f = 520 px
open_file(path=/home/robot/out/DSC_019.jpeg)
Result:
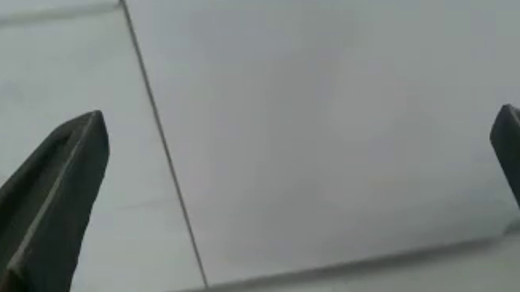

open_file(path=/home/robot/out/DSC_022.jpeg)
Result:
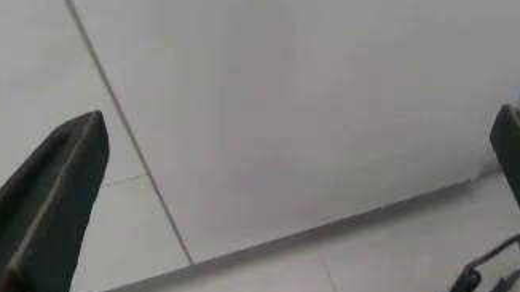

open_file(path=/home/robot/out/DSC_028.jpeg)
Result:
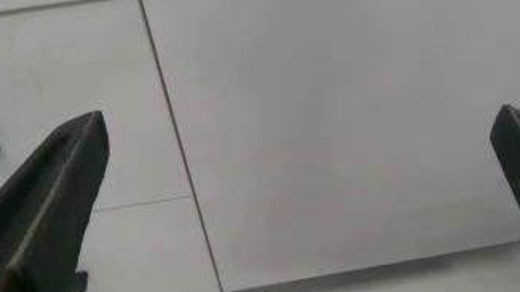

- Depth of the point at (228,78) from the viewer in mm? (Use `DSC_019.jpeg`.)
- Its depth is about 340 mm.
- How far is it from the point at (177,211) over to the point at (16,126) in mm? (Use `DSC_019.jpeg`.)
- ~173 mm
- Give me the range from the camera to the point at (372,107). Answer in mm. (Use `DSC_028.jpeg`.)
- Roughly 411 mm from the viewpoint.
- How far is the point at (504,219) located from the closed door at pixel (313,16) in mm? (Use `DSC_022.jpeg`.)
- I get 548 mm.
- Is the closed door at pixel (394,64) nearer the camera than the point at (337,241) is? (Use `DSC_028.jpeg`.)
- yes
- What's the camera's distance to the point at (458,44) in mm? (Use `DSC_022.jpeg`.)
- 435 mm from the camera.
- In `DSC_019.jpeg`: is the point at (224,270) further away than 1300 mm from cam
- no
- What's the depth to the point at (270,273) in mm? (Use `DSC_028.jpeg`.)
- About 620 mm from the camera.
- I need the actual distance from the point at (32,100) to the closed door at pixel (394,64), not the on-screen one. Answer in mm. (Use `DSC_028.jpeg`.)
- It comes to 249 mm.
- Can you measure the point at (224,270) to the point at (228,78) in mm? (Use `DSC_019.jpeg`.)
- I'd say 331 mm.
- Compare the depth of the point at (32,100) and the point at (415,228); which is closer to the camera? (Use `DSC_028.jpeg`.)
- The point at (32,100).
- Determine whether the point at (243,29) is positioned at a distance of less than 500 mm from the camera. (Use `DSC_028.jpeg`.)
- yes
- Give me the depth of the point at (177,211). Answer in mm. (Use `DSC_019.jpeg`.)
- The depth is 476 mm.
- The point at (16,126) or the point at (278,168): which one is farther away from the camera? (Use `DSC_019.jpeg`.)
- I think the point at (278,168).
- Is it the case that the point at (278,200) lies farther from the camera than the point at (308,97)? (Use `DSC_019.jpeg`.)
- yes
